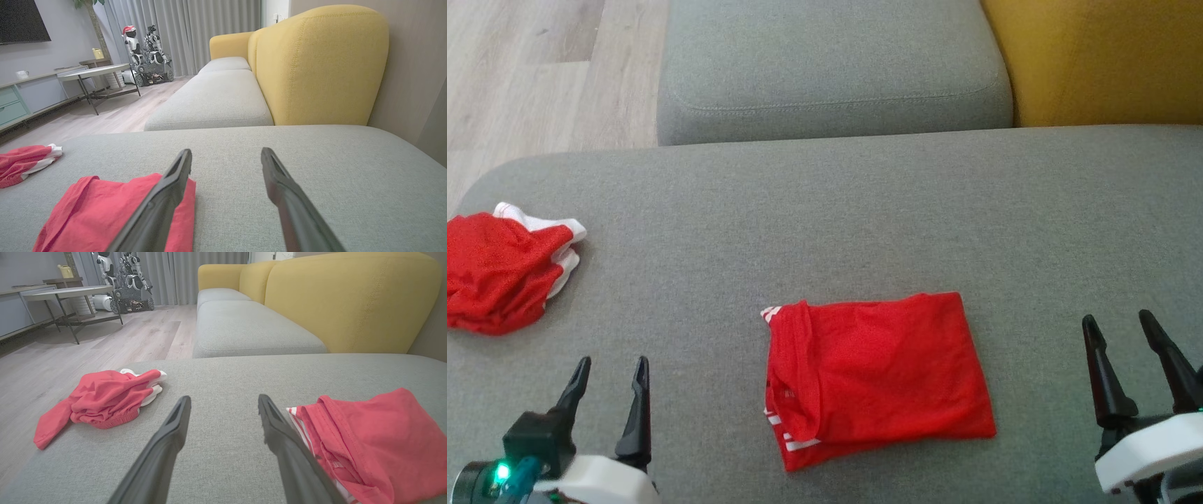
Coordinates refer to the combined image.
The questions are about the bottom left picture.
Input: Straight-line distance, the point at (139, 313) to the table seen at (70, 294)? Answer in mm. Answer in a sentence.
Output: From the point at (139, 313) to the table seen at (70, 294) it is 1440 millimeters.
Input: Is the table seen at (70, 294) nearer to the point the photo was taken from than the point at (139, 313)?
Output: Yep.
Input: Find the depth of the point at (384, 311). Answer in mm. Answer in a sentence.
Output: In this image, the depth of the point at (384, 311) is roughly 574 millimeters.
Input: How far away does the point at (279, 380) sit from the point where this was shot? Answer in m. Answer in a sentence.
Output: The point at (279, 380) lies at roughly 0.375 meters from the camera.
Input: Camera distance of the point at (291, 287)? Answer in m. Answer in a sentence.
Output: The range from the camera to the point at (291, 287) is 1.073 meters.
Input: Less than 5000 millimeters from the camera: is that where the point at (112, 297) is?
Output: Yep.
